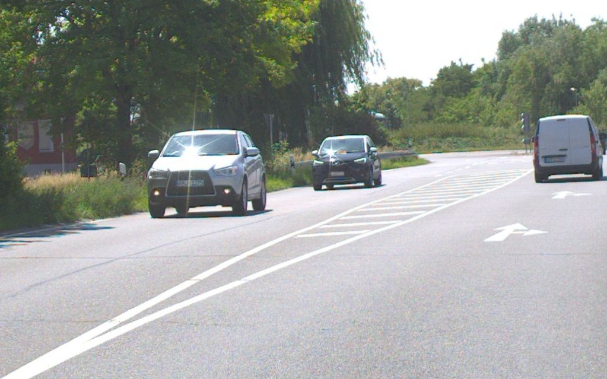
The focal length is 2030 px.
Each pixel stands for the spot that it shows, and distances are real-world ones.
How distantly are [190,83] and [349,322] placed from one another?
172 feet

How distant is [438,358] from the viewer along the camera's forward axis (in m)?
13.0

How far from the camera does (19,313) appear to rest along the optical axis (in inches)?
626

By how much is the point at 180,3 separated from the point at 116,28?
2.84m

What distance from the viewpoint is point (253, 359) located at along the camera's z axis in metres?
12.8

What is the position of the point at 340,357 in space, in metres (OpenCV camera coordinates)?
(0.23, 1.07, 13.05)

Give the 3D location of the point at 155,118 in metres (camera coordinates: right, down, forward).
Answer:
(-5.01, -2.39, 69.01)

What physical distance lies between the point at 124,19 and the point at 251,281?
53255 mm

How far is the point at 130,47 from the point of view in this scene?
219 ft

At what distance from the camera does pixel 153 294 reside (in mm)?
17752

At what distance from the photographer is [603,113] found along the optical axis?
53.8 meters

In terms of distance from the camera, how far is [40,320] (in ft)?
50.3

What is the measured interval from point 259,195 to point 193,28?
3094 centimetres

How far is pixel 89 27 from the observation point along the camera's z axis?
6818 centimetres

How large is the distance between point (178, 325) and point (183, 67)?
57676 millimetres

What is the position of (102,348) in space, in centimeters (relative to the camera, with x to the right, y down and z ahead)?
(-133, 105, 1349)

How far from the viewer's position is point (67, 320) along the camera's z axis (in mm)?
15337
